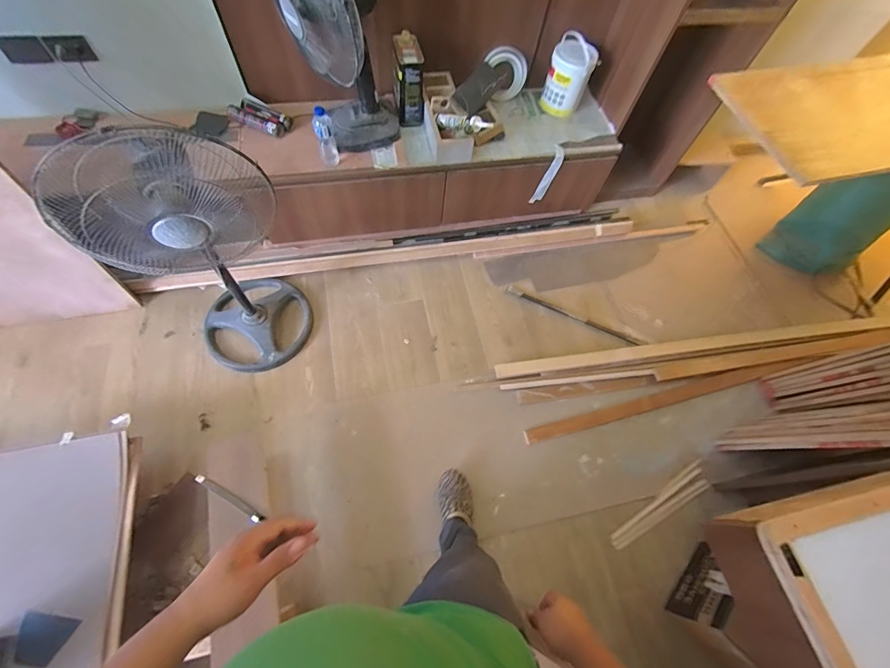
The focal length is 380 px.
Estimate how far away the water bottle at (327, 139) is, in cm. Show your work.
Edge pixels: (317, 105), (332, 166)
Actual size ≈ 21.8 cm
Apparent size = √((332 − 317)² + (166 − 105)²) = 63 px
Depth = focal length × actual size / apparent size = 380 × 21.8 / 63 = 131.5 cm
